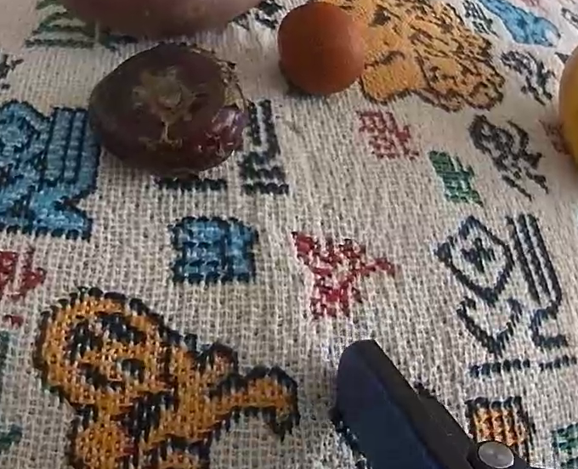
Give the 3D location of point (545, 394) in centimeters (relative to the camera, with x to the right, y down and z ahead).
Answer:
(7.8, 4.6, 13.7)

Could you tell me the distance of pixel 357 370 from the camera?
110 millimetres

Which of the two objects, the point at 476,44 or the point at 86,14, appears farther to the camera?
the point at 476,44

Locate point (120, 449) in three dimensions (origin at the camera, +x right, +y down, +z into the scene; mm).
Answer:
(-34, 47, 102)

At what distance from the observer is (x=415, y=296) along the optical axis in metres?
0.14

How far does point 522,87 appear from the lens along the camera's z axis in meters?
0.22

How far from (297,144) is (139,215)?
5.6cm

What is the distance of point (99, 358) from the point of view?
4.41 inches

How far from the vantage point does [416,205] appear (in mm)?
162

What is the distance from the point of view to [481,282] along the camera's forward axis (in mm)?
154

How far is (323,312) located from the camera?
134 millimetres

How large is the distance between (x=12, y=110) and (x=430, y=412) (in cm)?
14.4

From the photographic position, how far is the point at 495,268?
159 millimetres

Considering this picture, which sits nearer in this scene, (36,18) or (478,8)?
(36,18)

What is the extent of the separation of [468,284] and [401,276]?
0.02 metres

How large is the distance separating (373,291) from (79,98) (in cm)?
10.8

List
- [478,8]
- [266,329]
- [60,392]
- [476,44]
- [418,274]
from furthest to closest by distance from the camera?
[478,8]
[476,44]
[418,274]
[266,329]
[60,392]

